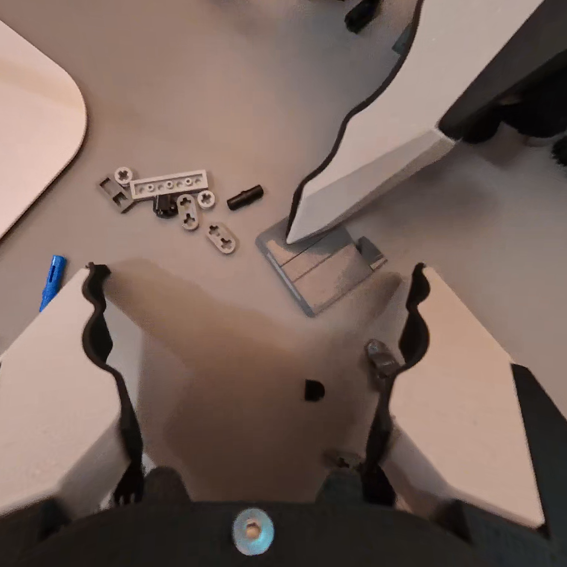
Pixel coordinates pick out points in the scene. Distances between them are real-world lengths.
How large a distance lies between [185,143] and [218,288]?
2.61 inches

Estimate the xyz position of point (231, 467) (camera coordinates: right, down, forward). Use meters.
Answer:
(-0.022, 0.075, 0.138)

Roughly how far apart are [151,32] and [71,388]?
0.529ft

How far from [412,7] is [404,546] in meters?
0.21

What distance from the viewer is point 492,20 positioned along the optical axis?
3.30 inches

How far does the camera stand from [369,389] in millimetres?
150

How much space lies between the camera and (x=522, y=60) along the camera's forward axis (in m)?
0.08

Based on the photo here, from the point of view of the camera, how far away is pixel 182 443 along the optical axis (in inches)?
5.36

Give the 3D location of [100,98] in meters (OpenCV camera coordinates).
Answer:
(-0.082, -0.082, 0.148)

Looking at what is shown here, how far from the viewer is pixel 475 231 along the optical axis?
16.5 cm

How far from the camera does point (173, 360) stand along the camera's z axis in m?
0.14

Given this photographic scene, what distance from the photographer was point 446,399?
0.248 feet

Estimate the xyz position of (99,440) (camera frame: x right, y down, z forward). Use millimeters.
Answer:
(-35, 30, 61)

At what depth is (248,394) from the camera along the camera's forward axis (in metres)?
0.14

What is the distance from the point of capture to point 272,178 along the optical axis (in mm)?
155

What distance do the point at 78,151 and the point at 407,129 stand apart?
0.13 meters

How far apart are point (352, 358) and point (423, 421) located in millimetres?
80
